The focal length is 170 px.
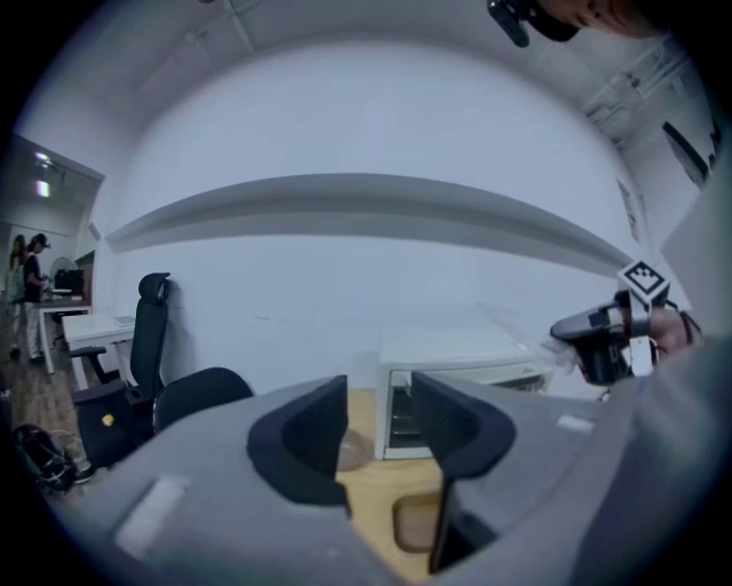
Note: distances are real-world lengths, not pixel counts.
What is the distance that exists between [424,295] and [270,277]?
653 mm

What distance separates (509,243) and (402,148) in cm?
65.8

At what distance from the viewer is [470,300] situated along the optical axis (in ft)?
2.238

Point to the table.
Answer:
(372,500)

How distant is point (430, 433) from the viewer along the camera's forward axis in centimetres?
8.8

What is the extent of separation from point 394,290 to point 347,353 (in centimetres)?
31.5

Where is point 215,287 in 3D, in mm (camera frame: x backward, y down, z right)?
(-666, -15, -759)

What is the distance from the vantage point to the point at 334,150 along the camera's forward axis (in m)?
0.505

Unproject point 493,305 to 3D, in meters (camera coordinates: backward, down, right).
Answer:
(-0.683, 0.064, 0.546)

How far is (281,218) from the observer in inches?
27.08

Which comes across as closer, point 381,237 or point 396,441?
point 396,441

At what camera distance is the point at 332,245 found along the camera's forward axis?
684mm

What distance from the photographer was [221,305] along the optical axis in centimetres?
66.3

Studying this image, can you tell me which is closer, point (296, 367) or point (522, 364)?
point (522, 364)

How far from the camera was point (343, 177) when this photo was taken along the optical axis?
1.761 feet

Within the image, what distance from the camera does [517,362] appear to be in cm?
30.3

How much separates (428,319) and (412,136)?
714 millimetres

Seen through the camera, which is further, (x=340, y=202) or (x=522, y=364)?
(x=340, y=202)
